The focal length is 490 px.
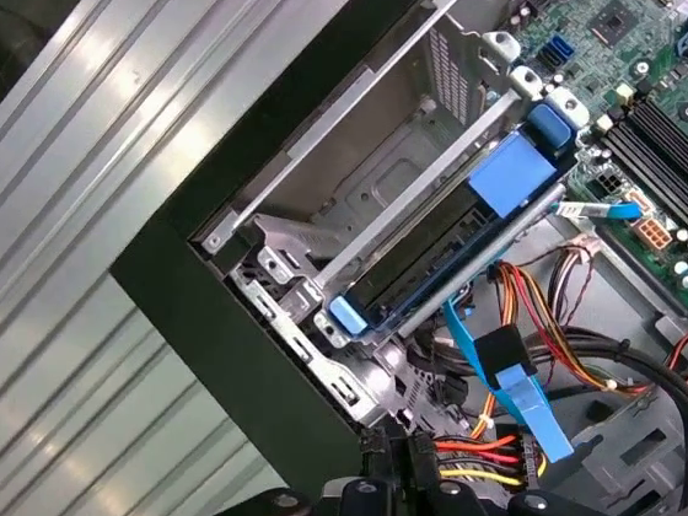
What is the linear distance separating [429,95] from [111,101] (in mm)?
258

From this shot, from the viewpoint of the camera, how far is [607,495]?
26.4 cm

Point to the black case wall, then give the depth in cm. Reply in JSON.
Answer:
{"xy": [226, 327], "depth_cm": 19.2}

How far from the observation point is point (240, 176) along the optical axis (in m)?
0.189

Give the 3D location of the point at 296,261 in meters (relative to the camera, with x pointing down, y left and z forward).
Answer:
(0.001, 0.021, 0.220)

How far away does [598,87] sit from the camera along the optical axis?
0.301 m

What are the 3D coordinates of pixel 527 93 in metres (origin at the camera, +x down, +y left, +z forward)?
(-0.061, -0.068, 0.179)

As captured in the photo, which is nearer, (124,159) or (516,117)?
(516,117)

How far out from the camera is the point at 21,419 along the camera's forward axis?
42.7cm

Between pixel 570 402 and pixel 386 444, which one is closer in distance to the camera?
pixel 386 444

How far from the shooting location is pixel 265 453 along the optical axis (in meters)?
0.189

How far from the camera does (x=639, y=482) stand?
299mm

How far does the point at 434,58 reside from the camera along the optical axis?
25.0cm

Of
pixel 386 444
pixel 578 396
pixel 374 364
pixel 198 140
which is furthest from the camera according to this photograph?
pixel 198 140

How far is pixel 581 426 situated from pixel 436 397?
11.9 centimetres

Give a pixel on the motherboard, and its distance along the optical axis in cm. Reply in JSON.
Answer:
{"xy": [681, 95], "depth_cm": 29.0}

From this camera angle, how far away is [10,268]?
0.425 metres

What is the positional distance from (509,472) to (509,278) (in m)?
0.141

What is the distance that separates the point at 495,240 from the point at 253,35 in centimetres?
27.5
